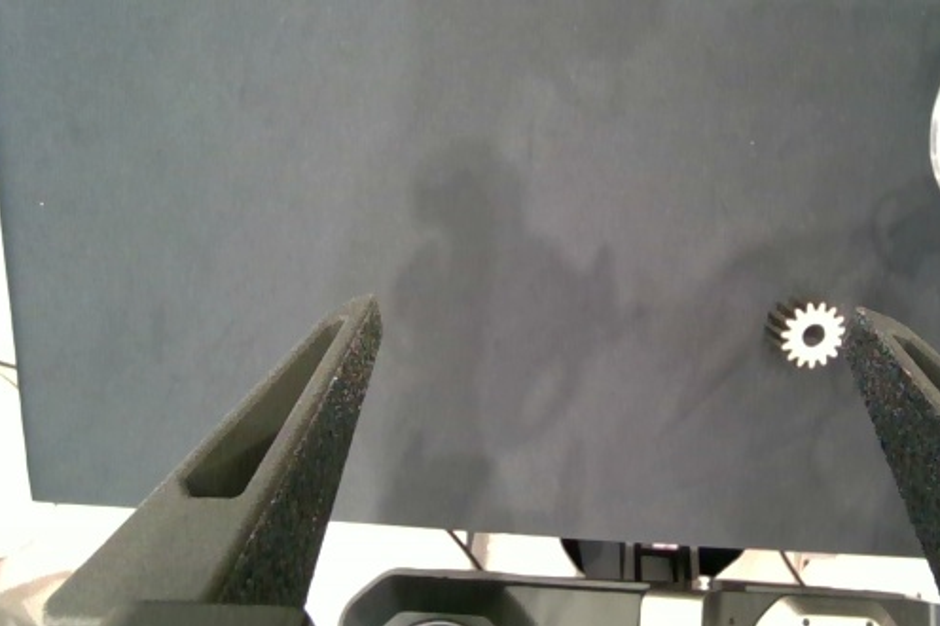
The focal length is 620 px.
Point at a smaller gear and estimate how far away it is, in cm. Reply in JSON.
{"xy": [804, 325], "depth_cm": 37.7}
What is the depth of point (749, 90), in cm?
35.9
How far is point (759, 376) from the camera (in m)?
0.409
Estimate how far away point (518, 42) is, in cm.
33.8
